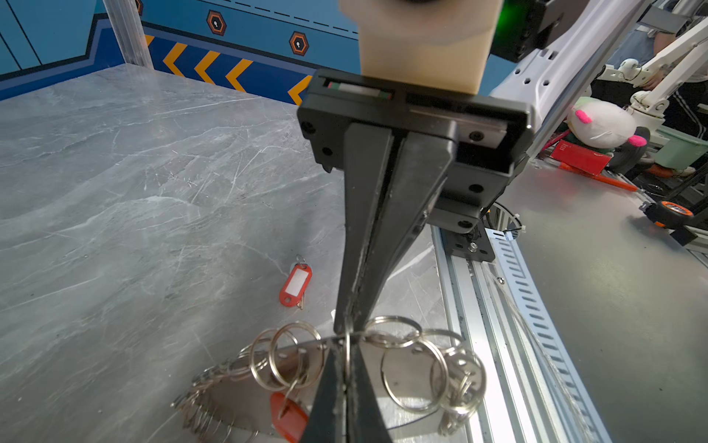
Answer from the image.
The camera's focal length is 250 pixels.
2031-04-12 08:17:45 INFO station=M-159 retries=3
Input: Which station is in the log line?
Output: M-159
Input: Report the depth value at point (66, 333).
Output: It's about 19.8 centimetres away.
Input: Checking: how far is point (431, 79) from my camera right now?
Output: Roughly 10.6 centimetres.
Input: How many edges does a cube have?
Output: Twelve edges.
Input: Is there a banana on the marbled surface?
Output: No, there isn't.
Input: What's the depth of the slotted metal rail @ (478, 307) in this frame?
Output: That's 29.2 centimetres.
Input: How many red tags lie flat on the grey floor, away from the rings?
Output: Just one.
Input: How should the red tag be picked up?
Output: Grip it gently by its flat sides so that it doesn't slip or bend.
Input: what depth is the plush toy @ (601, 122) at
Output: 53.0 centimetres from the camera.
